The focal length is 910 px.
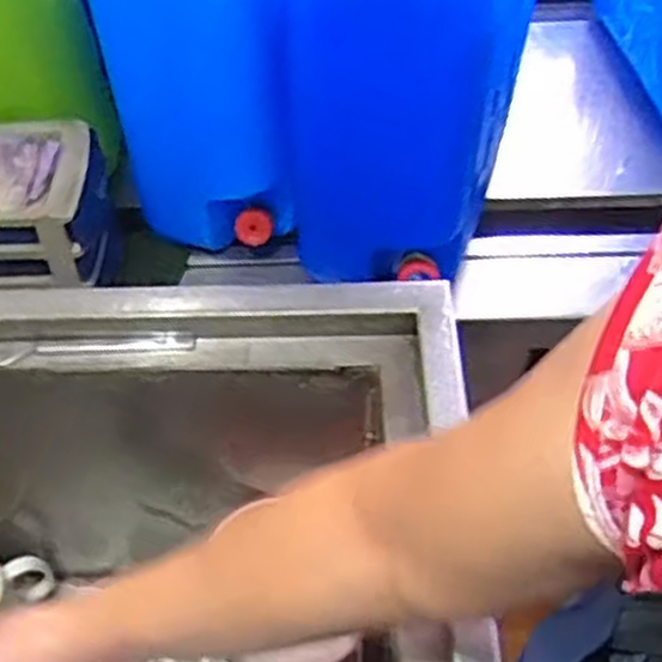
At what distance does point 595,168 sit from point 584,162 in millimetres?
14

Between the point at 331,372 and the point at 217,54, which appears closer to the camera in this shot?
the point at 331,372

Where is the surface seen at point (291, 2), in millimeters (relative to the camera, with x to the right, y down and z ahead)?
(-31, -259, 708)

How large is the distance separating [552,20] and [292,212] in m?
0.553

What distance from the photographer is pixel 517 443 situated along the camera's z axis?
12.99 inches

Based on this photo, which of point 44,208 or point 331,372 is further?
point 44,208

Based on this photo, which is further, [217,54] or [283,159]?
[283,159]

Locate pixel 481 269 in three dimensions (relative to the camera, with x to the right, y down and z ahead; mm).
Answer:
(156, -64, 963)

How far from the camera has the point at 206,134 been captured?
85.7cm

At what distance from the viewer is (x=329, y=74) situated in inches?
30.24

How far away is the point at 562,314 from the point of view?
0.939 m

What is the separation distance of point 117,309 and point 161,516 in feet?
1.330

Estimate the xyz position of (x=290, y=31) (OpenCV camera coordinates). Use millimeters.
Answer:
(-33, -246, 737)

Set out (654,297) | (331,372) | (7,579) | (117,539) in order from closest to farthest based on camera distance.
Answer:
1. (654,297)
2. (331,372)
3. (7,579)
4. (117,539)

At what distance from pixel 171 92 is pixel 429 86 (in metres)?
0.236

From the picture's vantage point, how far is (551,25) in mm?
1247

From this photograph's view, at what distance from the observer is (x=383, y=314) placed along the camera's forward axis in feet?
2.077

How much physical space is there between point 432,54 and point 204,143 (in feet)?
0.837

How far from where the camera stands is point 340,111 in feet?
2.653

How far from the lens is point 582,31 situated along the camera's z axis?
124.8 cm

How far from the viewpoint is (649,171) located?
1.046 meters

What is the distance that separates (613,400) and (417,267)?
63.0cm

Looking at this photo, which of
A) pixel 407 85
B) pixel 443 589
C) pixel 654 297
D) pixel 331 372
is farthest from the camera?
pixel 407 85
